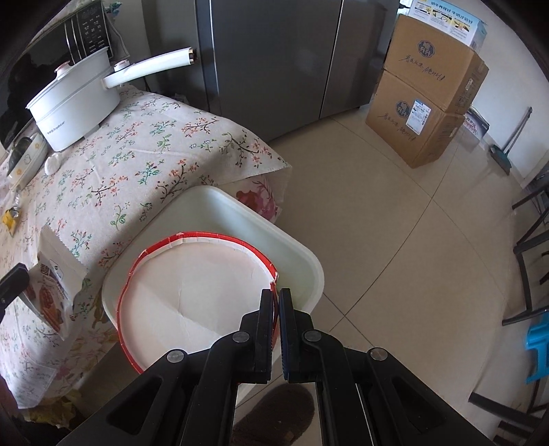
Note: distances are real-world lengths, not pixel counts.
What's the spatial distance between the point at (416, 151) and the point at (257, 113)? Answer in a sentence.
From the point at (416, 151) to the point at (257, 113) it is 63.0 cm.
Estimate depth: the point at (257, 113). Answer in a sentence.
Judging by eye, the point at (257, 113) is 50.3 cm from the camera.
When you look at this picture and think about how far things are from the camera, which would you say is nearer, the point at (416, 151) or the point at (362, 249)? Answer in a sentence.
Between the point at (416, 151) and the point at (362, 249), the one more in the foreground is the point at (362, 249).
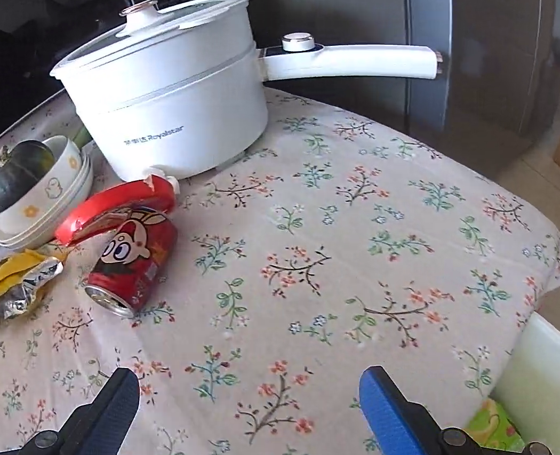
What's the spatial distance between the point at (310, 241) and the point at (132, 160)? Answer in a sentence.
From the point at (310, 241) to the point at (132, 160) it is 20.9 cm.
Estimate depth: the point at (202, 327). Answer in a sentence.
Judging by eye, the point at (202, 327) is 23.8 cm from the camera.
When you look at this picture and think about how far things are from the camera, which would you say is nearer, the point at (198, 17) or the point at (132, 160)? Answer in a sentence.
Between the point at (198, 17) and the point at (132, 160), the one more in the foreground is the point at (198, 17).
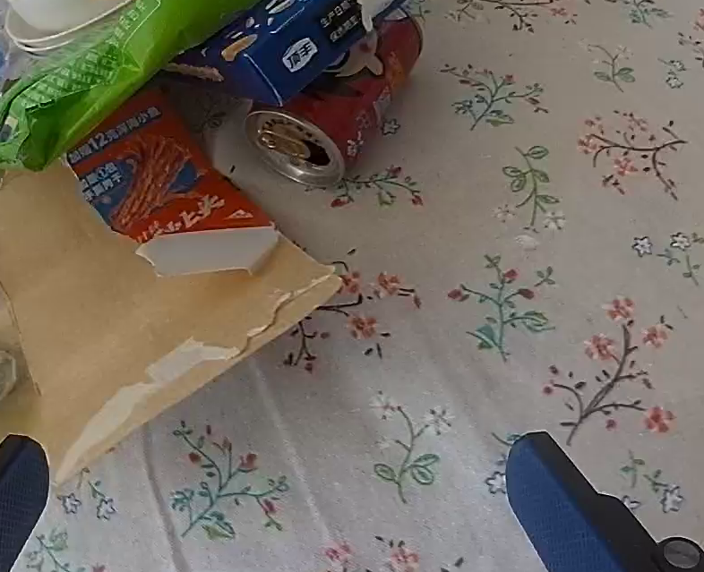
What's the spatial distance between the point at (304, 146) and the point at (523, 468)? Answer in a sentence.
From the point at (304, 146) to the point at (523, 468) it is 16.2 cm.
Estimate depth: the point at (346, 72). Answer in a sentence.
Judging by eye, the point at (346, 72) is 21.4 cm from the camera.
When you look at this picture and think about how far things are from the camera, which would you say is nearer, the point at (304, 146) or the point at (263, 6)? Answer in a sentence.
Between the point at (304, 146) and the point at (263, 6), the one more in the foreground is the point at (263, 6).
